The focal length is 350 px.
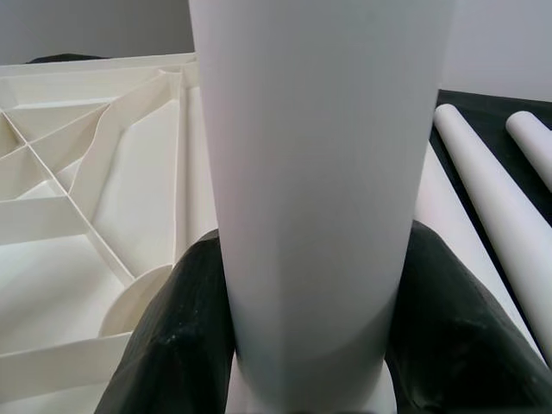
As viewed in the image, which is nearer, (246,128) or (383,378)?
(246,128)

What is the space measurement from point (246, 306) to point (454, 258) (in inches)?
1.54

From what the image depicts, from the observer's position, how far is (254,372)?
0.07 m

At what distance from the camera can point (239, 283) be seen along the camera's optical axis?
0.203 ft

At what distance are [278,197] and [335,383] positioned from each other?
4.0 cm

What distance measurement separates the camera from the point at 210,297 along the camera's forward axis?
6.0 cm

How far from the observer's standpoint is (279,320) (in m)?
0.06

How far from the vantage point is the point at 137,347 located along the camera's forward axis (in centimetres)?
5.7

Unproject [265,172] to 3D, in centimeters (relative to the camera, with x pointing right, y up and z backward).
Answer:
(-0.2, 0.4, -5.3)

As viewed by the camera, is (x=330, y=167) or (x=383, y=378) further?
(x=383, y=378)

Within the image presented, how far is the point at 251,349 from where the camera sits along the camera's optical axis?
0.221ft

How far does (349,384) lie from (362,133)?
0.05 m

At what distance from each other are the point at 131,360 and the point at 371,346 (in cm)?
4.3

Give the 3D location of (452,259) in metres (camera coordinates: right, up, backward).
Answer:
(0.032, -0.010, -0.063)

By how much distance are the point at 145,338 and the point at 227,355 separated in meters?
0.02

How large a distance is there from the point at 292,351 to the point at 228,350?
0.01 meters

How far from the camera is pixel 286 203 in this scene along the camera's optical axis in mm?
53

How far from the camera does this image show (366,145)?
0.05 meters

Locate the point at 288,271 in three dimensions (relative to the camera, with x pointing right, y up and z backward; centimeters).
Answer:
(0.2, -1.1, -5.6)

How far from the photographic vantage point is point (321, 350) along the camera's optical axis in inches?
2.46
